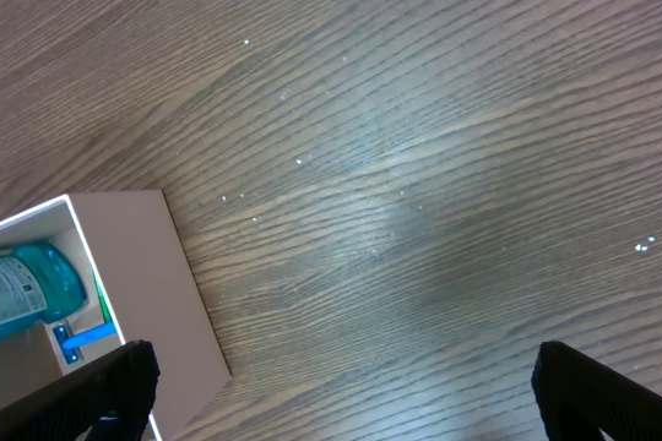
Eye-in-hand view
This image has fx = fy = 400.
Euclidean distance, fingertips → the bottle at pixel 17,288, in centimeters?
It's 36.6 cm.

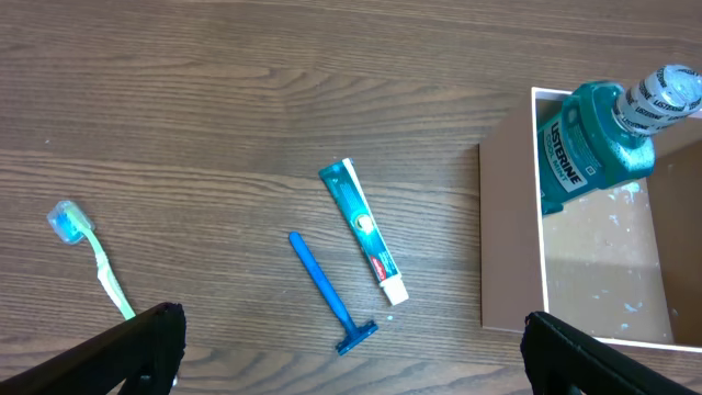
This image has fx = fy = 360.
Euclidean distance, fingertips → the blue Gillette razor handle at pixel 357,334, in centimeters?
It's 21.9 cm.

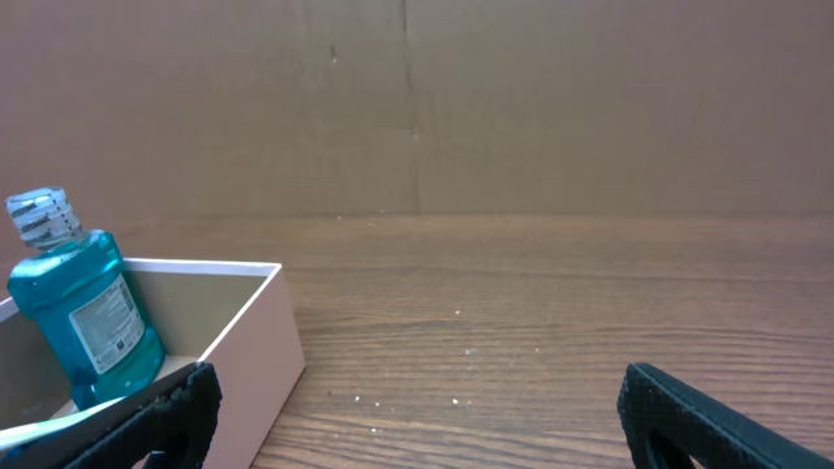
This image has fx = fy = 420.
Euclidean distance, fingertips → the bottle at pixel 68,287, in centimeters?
It's 30.3 cm.

